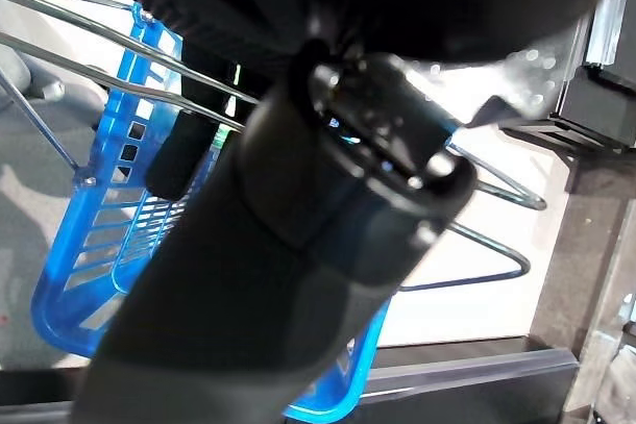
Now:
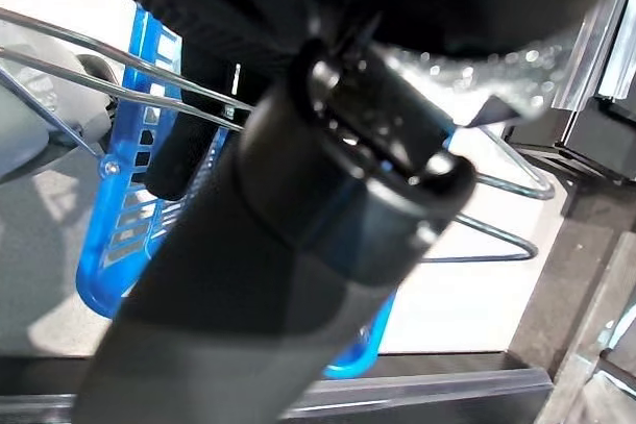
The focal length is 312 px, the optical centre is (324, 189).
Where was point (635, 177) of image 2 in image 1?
[634, 144]
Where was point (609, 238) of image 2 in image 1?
[616, 208]
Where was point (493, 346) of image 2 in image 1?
[514, 331]
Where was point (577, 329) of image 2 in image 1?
[596, 304]
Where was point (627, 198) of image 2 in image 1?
[628, 170]
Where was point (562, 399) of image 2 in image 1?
[590, 378]
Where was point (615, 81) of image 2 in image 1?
[601, 48]
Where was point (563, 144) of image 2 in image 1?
[558, 114]
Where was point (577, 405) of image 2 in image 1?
[606, 383]
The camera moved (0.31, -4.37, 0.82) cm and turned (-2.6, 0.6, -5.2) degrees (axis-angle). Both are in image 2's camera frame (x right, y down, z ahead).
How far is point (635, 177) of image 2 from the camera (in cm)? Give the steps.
In image 1: (634, 144)
Lens distortion: small
Without the rotation = (634, 144) rotated by (2.6, -0.6, 5.2) degrees = (633, 158)
Parallax in y = 158 − 177 = -19 px
Pixels from centre = 158 − 189 = -31 px
Depth = (focal length × move down − pixels from centre × move ahead) / parallax = (312 × (-4.37) − (-31) × 0.82) / (-19) = (-1363.44 − (-25.42)) / (-19) = -1338.02 / (-19) = 70.4 cm
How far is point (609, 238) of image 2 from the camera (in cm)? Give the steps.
In image 1: (616, 208)
Lens distortion: small
Without the rotation = (616, 208) rotated by (2.6, -0.6, 5.2) degrees = (607, 220)
Parallax in y = 220 − 238 = -18 px
Pixels from centre = 220 − 189 = 31 px
Depth = (focal length × move down − pixels from centre × move ahead) / parallax = (312 × (-4.37) − 31 × 0.82) / (-18) = (-1363.44 − 25.42) / (-18) = -1388.86 / (-18) = 77.2 cm
